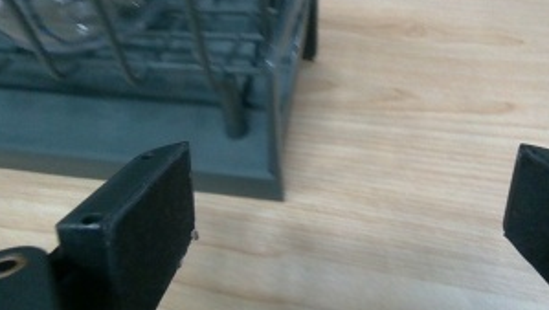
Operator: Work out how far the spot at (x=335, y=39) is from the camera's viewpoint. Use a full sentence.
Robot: From the lens, the spot at (x=335, y=39) is about 22.5 centimetres away.
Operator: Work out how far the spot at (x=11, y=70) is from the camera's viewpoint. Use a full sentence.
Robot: From the lens, the spot at (x=11, y=70) is about 18.7 centimetres away.
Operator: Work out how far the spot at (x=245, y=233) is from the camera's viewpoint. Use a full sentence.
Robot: From the lens, the spot at (x=245, y=233) is about 14.5 centimetres away.
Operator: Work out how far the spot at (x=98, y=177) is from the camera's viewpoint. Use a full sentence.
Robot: From the lens, the spot at (x=98, y=177) is about 16.7 centimetres away.
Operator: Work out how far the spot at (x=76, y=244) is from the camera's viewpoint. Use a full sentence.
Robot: From the lens, the spot at (x=76, y=244) is about 6.6 centimetres away.
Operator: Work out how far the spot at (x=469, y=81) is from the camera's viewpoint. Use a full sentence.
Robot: From the lens, the spot at (x=469, y=81) is about 19.0 centimetres away.
